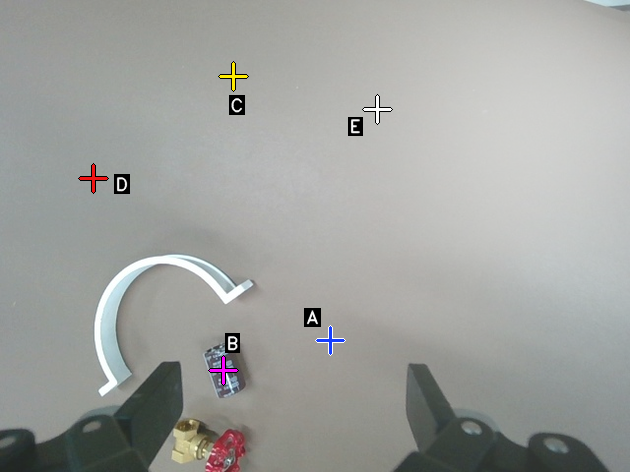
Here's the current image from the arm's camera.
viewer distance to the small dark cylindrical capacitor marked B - 37 centimetres
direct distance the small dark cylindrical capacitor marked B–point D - 25 centimetres
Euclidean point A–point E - 23 centimetres
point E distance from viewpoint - 36 centimetres
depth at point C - 38 centimetres
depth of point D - 41 centimetres
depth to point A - 38 centimetres
